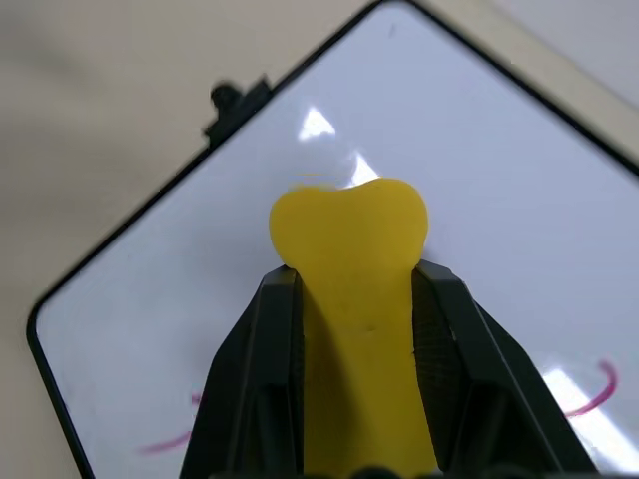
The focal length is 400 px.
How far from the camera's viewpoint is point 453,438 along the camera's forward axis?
6.7 cm

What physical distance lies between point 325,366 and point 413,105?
10.1 cm

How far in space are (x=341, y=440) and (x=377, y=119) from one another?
10.9cm

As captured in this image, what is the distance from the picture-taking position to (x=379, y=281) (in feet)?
0.30

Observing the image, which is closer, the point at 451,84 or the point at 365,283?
the point at 365,283

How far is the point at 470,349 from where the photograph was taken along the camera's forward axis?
2.55 inches

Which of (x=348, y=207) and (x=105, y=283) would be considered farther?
(x=105, y=283)

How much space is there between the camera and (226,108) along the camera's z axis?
0.17m

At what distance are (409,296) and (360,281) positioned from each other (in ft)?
0.04

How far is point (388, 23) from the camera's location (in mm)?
151

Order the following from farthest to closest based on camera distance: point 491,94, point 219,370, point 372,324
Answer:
point 491,94 → point 372,324 → point 219,370

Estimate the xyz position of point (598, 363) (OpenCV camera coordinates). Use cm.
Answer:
(8.5, 3.7, 11.6)

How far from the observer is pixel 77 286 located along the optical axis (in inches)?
6.64

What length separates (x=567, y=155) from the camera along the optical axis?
127mm

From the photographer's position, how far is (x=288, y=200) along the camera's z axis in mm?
93

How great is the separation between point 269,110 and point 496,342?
0.415ft

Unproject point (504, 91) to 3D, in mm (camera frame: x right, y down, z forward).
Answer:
(66, -52, 136)

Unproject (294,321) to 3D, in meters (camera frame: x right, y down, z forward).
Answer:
(-0.004, 0.015, 0.074)

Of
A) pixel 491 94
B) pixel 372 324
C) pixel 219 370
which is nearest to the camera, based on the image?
pixel 219 370

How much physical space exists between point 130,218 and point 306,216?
10.9 centimetres

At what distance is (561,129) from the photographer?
12.9cm

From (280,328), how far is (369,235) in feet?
0.11

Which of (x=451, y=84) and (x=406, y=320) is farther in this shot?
(x=451, y=84)
